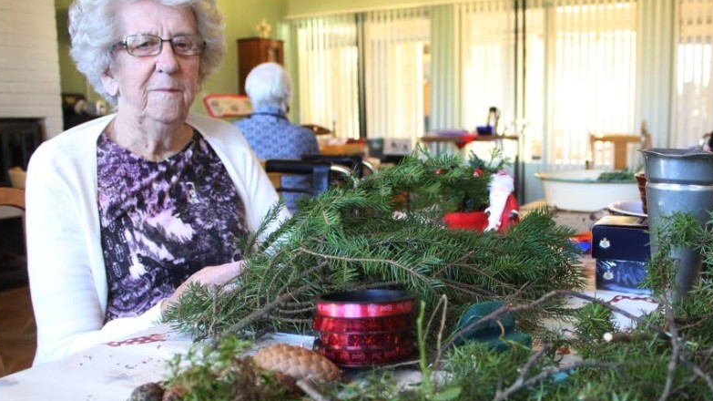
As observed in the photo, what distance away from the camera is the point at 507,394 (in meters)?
0.43

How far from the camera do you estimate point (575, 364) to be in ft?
1.55

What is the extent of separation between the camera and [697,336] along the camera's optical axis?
0.61 meters

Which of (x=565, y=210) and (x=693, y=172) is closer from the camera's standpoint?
(x=693, y=172)

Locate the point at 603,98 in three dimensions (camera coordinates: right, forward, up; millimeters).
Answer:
(2419, 6632, 995)

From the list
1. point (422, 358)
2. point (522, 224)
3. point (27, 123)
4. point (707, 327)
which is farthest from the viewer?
point (27, 123)

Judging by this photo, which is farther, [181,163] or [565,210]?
[565,210]

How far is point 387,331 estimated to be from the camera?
0.68 metres

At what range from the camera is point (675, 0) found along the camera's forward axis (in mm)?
6211

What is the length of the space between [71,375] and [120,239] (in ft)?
2.12

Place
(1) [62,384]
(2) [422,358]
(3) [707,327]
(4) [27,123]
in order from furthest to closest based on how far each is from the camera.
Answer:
1. (4) [27,123]
2. (1) [62,384]
3. (3) [707,327]
4. (2) [422,358]

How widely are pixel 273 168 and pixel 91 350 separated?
1.24 metres

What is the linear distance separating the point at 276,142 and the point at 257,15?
4.69 meters

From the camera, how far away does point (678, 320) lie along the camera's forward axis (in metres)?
0.62

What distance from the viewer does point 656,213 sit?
80 cm

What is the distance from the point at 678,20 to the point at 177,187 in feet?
19.8

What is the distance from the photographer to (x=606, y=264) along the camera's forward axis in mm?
1100

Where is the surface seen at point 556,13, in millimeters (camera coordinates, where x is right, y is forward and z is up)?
(1969, 6662, 1840)

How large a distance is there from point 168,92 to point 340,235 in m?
0.78

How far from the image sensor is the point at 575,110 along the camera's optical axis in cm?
676

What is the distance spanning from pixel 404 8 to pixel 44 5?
3.69 metres

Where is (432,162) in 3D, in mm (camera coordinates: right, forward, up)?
(118, 1054, 58)

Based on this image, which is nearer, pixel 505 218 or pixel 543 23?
pixel 505 218
